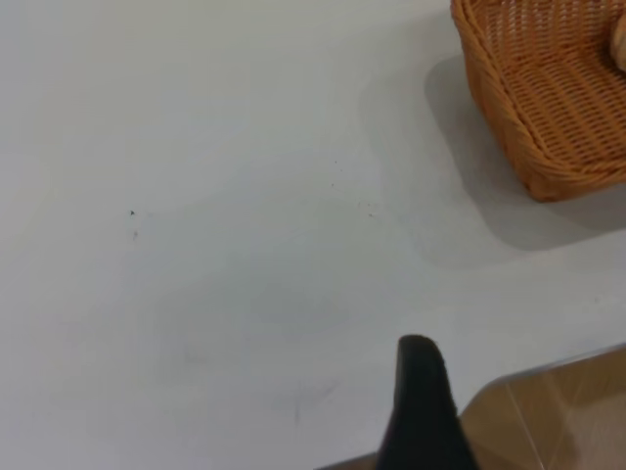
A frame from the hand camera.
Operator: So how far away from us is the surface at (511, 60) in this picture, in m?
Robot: 0.53 m
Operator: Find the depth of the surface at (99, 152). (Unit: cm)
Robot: 52 cm
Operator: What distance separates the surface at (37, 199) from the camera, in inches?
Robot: 20 in
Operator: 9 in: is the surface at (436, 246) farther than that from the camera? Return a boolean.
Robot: True
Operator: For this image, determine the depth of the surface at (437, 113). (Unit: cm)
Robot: 53 cm
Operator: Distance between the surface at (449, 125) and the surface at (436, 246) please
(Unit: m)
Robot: 0.12 m
